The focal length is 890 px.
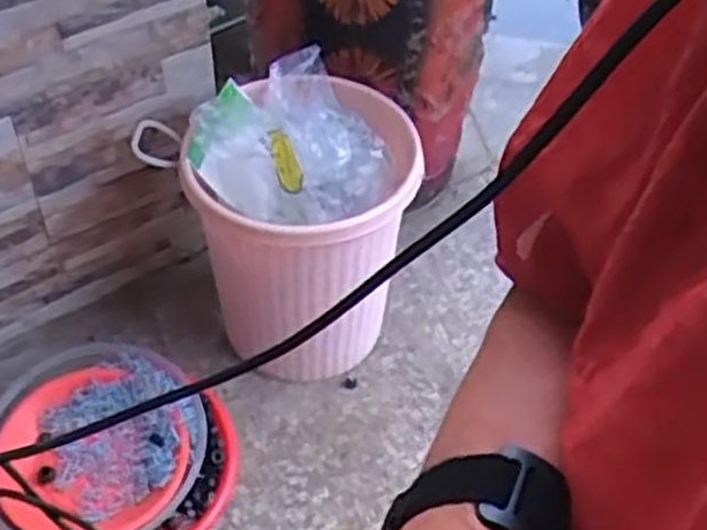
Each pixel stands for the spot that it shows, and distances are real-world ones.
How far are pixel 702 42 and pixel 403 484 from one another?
0.818 meters

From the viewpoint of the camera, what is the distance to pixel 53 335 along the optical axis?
1137 mm

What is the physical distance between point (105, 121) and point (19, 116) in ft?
0.346

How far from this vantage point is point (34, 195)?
984 millimetres

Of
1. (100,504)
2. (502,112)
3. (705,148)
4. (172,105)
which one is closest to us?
(705,148)

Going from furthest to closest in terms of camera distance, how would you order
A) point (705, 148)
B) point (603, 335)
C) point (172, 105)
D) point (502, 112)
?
point (502, 112)
point (172, 105)
point (603, 335)
point (705, 148)

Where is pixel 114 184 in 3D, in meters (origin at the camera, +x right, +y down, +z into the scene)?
(-0.288, -0.097, 1.060)

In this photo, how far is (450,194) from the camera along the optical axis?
4.337 ft

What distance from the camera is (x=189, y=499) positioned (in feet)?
3.086

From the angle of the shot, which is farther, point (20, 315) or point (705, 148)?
point (20, 315)

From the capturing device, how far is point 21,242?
1.018 meters

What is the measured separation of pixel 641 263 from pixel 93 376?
0.800 m

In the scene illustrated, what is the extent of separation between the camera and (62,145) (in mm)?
969

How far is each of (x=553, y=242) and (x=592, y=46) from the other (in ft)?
0.259

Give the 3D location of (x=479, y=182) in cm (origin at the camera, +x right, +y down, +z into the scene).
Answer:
(19.2, -12.7, 138.5)

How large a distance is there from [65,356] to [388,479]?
391 mm

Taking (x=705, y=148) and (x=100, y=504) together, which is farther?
(x=100, y=504)

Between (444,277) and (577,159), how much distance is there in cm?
89.2

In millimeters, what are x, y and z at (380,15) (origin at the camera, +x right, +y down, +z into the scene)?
(30, -285, 1015)

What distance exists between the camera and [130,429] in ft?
3.111

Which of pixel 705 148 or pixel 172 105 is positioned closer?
pixel 705 148

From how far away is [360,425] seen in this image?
1055 mm

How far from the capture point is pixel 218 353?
3.660ft
